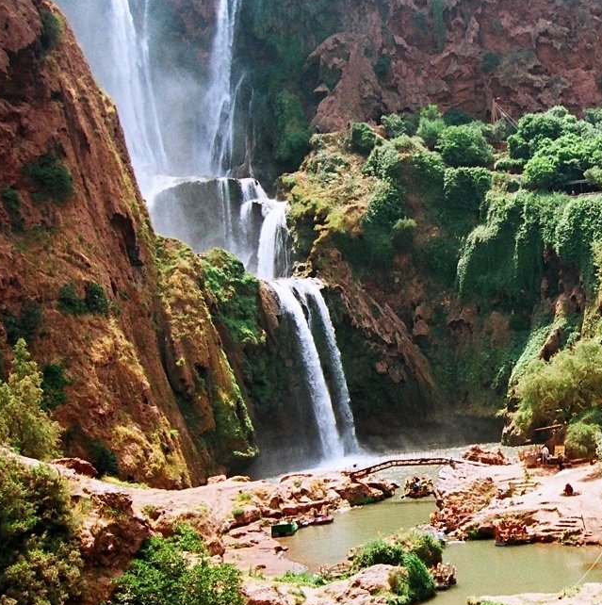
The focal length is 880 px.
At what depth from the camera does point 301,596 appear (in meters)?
21.4

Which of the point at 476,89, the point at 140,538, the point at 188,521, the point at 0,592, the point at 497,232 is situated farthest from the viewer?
the point at 476,89

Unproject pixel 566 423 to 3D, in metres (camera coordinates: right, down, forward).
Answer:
(11.28, 5.14, 36.72)

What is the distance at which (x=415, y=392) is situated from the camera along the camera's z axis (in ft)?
172

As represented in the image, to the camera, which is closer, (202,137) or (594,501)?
(594,501)

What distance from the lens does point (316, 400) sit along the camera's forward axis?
46732mm

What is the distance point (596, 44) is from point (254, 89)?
26.7m

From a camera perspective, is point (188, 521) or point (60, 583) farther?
point (188, 521)

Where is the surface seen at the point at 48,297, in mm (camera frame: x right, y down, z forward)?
(-8983, -185, 31594)

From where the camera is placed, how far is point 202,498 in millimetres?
30145

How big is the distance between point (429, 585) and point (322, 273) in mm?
32837

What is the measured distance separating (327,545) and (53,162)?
1806cm

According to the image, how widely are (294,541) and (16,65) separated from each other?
21.2 metres

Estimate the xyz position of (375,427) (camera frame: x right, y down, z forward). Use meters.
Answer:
(4.40, 7.38, 51.59)

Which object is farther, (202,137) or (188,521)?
(202,137)

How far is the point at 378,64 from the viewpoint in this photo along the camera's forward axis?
66.4 metres

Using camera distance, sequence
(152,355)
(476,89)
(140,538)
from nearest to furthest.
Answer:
1. (140,538)
2. (152,355)
3. (476,89)

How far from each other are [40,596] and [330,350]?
35961mm

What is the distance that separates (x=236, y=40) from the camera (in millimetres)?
70506

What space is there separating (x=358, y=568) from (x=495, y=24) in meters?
54.2

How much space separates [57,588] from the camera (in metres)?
13.9

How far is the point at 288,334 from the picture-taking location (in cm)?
4767

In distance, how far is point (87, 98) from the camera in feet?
127
